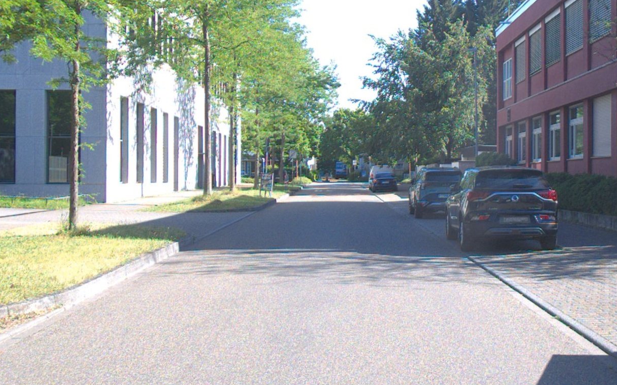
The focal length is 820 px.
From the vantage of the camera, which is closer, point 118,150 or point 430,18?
point 118,150

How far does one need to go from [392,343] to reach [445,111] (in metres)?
46.3

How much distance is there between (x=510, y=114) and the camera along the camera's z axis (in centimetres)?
3928

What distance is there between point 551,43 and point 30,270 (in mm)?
26392

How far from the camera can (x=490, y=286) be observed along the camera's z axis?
36.6 ft

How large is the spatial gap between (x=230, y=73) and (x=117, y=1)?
18869 millimetres

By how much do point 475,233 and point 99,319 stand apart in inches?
332

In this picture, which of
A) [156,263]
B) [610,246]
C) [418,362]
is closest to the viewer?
[418,362]

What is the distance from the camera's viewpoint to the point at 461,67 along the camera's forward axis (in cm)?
5376

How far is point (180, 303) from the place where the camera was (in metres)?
9.78

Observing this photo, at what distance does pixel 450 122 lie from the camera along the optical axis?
61.4 m

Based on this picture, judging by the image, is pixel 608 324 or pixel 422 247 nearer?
pixel 608 324

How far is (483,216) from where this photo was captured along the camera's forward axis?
15.4 meters

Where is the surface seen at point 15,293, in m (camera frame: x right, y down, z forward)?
(-3.36, 1.10, 9.70)

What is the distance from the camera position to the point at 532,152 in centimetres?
3638

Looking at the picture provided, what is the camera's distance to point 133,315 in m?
9.17

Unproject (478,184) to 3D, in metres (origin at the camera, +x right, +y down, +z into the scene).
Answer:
(3.24, -0.13, 15.45)

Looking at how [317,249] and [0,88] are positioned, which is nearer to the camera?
[317,249]

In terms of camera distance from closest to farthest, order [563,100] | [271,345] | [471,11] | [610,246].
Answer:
[271,345] < [610,246] < [563,100] < [471,11]

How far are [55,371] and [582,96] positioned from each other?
78.7ft

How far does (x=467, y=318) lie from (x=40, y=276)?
5.61m

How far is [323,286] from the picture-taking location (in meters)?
11.0

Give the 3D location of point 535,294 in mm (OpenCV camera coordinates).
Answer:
(2888, 1243, 10313)
